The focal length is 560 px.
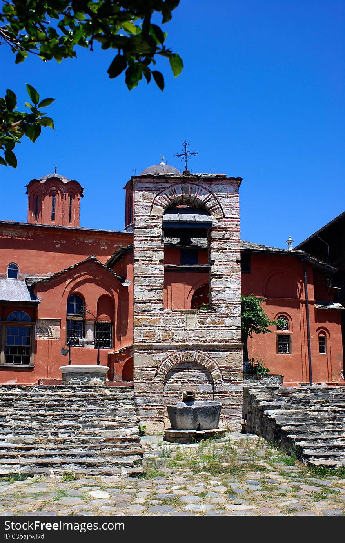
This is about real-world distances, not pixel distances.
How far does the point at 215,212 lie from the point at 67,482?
833cm

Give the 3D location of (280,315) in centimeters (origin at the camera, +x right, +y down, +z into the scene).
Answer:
(489, 201, 2523)

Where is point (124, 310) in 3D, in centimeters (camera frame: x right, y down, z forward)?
(-200, 164, 2316)

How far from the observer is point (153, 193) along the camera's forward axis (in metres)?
14.1

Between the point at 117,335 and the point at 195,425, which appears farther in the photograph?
the point at 117,335

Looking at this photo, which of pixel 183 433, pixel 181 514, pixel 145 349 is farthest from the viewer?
pixel 145 349

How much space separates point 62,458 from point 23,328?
13884 millimetres

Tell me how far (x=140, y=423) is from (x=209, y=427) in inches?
77.5

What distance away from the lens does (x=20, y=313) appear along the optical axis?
72.7 feet

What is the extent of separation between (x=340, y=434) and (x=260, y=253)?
15.4 m

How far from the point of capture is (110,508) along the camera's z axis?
20.2 feet

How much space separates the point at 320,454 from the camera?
910 cm

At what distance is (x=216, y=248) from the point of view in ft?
46.2

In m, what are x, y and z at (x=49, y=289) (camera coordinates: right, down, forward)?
(-4.91, 0.74, 22.27)

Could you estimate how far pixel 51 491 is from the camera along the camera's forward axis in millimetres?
7023

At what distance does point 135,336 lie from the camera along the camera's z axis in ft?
43.6

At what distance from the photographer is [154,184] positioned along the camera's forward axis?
14.2m

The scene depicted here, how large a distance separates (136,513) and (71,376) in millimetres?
7414

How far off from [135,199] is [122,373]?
986 centimetres

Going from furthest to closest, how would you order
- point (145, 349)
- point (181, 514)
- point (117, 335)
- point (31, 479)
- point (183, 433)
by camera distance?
1. point (117, 335)
2. point (145, 349)
3. point (183, 433)
4. point (31, 479)
5. point (181, 514)

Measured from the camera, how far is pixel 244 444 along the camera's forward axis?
10984 millimetres

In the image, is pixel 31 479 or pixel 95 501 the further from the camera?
pixel 31 479

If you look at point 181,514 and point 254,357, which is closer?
point 181,514
